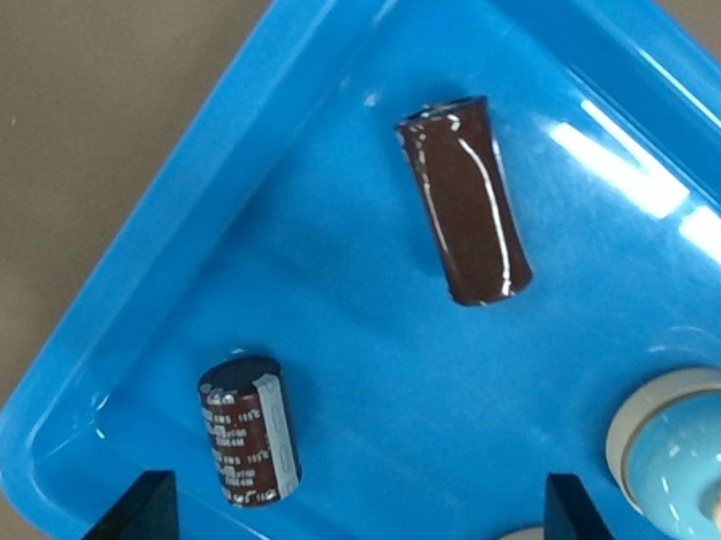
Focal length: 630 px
Operator: If the blue tray at (687, 232) were pushed to the left in the image, would it end up nearer the photo's centre?
Robot: Yes.
Operator: To slide the blue tray at (687, 232) toward the centre of the photo, which side of it should you push on, right or left?
Robot: Right.
